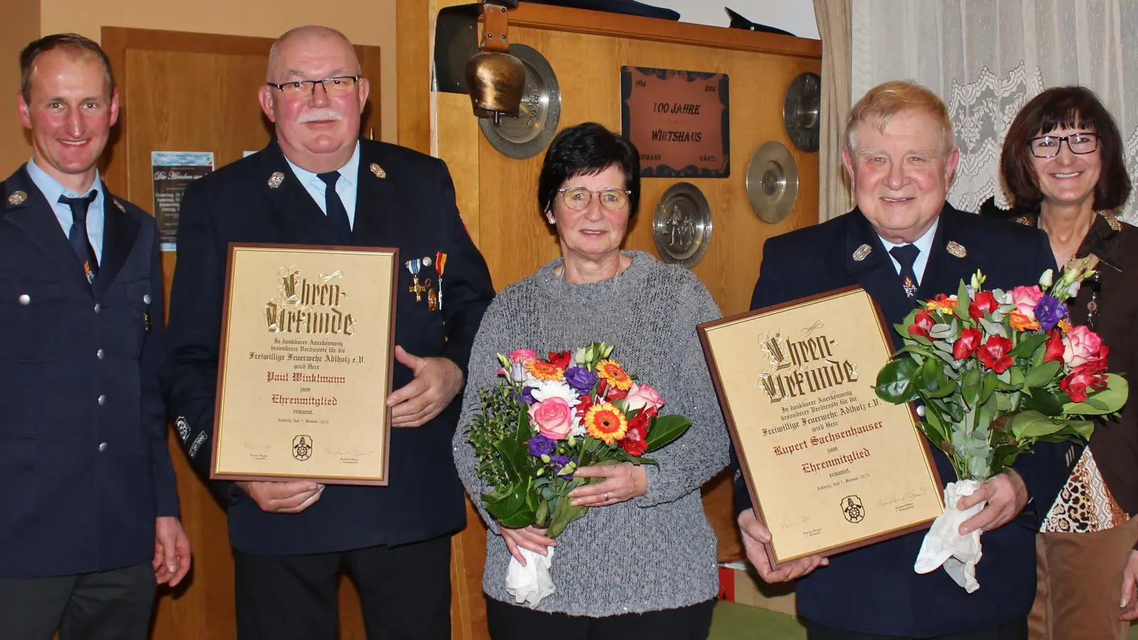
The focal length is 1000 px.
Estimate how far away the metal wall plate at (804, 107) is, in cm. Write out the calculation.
Edges: (802, 72), (802, 151)
Physical size ≈ 33.3 cm
Size in pixels = 151 − 72 = 79 px
Distance = focal length × physical size / size in pixels = 1000 × 33.3 / 79 = 421.5 cm
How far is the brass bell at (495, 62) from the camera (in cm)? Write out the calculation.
Edges: (492, 2), (497, 117)
Physical size ≈ 37.2 cm
Size in pixels = √((497 − 492)² + (117 − 2)²) = 115 px
Distance = focal length × physical size / size in pixels = 1000 × 37.2 / 115 = 323.5 cm
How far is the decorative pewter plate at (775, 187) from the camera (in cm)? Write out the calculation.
Edges: (772, 141), (772, 223)
Physical size ≈ 34.5 cm
Size in pixels = 223 − 141 = 82 px
Distance = focal length × physical size / size in pixels = 1000 × 34.5 / 82 = 420.7 cm
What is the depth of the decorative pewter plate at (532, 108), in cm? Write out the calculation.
Edges: (545, 58), (505, 156)
Physical size ≈ 36.6 cm
Size in pixels = √((545 − 505)² + (156 − 58)²) = 106 px
Distance = focal length × physical size / size in pixels = 1000 × 36.6 / 106 = 345.3 cm
